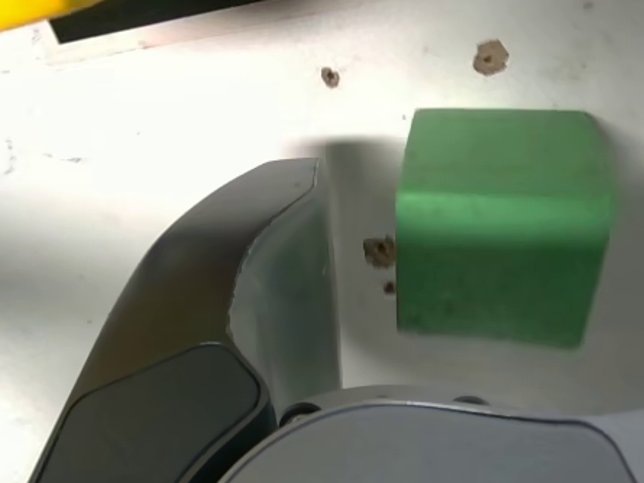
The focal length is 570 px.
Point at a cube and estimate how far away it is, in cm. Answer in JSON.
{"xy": [507, 226], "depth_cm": 10.7}
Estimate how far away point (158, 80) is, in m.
0.154
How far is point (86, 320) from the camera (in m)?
0.226
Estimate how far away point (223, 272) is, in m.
0.087
